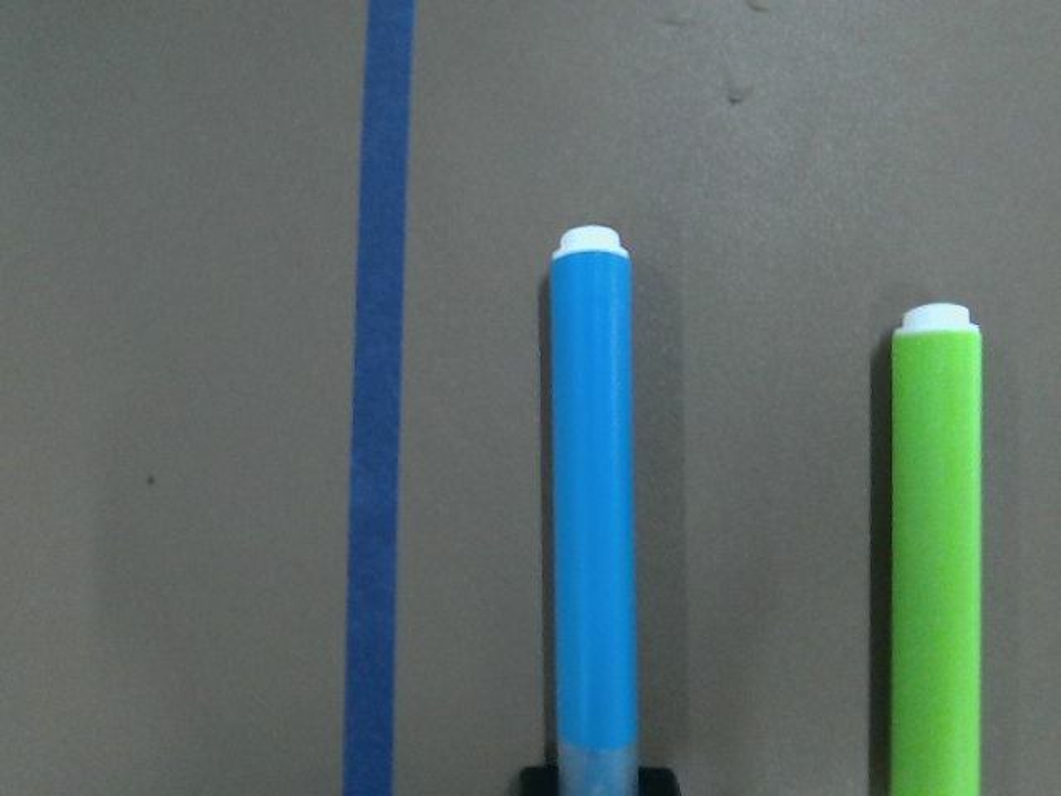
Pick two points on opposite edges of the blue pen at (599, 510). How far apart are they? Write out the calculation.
Real size ~ 1.6 cm
Opposite edges: (553, 511), (634, 510)
Size in pixels = sqrt((634 - 553)**2 + (511 - 510)**2) = 81 px
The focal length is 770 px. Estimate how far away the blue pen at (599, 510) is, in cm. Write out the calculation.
Distance = focal length * real size / size in pixels = 770 * 1.6 / 81 = 15.2 cm
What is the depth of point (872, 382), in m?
0.157
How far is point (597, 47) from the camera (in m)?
0.165
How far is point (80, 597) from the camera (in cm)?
15.7
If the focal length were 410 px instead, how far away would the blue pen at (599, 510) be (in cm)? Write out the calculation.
Distance = focal length * real size / size in pixels = 410 * 1.6 / 81 = 8.1 cm
